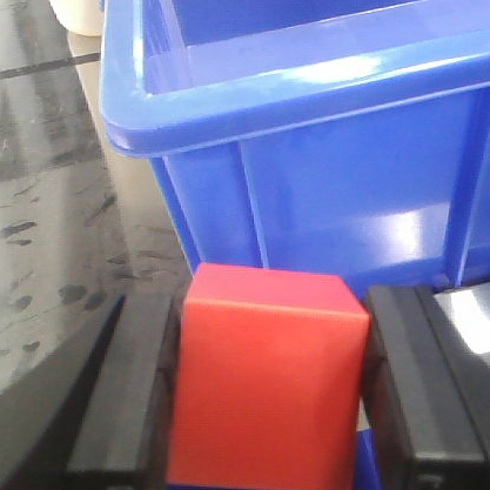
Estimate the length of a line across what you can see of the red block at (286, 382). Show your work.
True size: about 3.3 cm
Endpoints: (179, 372), (357, 390)
Apparent size = sqrt((357 - 179)^2 + (390 - 372)^2) = 179 px
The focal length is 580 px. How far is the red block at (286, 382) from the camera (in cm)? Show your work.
Distance from the camera = focal length * true size / apparent size = 580 * 3.3 / 179 = 10.7 cm
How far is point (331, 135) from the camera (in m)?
0.213
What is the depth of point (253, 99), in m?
0.192
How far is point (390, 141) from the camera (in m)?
0.222
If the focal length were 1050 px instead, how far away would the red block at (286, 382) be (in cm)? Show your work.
Distance from the camera = focal length * true size / apparent size = 1050 * 3.3 / 179 = 19.4 cm
